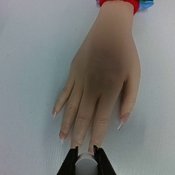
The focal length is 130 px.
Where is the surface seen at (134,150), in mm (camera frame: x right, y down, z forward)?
(59, 80, 144)

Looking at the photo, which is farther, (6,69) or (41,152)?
(6,69)

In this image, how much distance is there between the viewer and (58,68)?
0.606 ft

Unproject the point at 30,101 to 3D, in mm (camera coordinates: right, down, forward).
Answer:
(-85, 21, 181)

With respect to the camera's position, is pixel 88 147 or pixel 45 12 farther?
pixel 45 12

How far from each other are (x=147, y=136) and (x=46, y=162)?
0.143 metres

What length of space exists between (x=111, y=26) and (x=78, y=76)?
0.240ft

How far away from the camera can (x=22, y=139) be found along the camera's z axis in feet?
0.561

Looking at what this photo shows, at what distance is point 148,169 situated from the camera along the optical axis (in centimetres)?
13.5

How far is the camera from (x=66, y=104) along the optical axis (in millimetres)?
157

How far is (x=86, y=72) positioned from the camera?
0.470 ft

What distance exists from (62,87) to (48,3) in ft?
0.620

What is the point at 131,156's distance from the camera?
143 mm

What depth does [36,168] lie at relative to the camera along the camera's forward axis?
15.8 centimetres

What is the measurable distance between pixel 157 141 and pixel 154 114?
0.116 ft

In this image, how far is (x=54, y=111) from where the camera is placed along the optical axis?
0.534 feet

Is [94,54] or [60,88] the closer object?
[94,54]
